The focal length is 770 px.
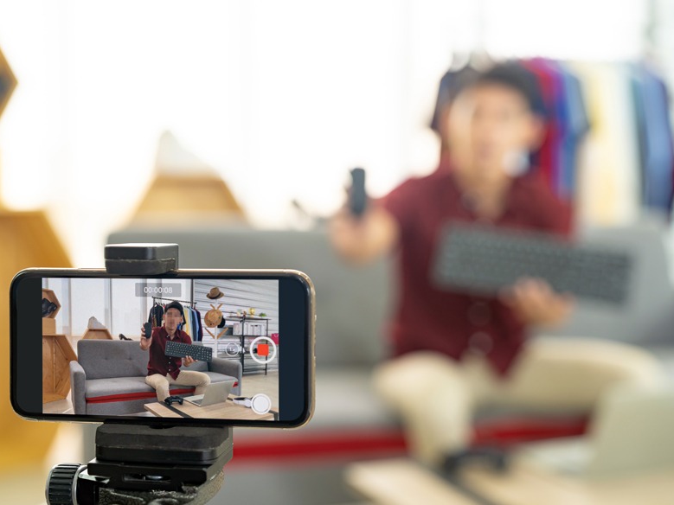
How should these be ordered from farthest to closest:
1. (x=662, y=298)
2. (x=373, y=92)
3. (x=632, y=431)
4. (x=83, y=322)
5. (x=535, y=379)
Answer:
(x=373, y=92) → (x=662, y=298) → (x=535, y=379) → (x=632, y=431) → (x=83, y=322)

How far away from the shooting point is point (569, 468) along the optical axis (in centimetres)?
92

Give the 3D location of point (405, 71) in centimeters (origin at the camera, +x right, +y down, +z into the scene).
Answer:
(20, -52, 222)

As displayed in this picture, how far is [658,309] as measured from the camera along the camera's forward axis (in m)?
1.83

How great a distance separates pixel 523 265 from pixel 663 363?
1.60ft

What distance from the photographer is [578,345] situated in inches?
61.6

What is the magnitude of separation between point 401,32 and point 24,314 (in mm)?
2082

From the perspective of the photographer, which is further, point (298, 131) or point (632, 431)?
point (298, 131)

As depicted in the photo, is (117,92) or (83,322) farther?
(117,92)

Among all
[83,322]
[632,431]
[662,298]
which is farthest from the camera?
[662,298]

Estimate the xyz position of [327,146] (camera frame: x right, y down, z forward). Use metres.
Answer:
(-0.03, -0.29, 2.13)

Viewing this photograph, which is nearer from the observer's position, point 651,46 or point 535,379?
point 535,379

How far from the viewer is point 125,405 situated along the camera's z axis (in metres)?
0.26

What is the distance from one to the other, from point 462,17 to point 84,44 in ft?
3.59

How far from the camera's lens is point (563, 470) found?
915mm

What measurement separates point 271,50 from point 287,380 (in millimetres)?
1894

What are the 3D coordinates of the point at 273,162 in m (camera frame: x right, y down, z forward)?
(-0.17, -0.24, 2.08)

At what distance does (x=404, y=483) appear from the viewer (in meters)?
0.93

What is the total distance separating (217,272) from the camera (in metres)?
0.25

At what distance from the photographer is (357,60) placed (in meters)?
2.16

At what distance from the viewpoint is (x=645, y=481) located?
0.87m

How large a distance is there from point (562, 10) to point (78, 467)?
7.72ft

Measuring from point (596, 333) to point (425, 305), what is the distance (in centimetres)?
50
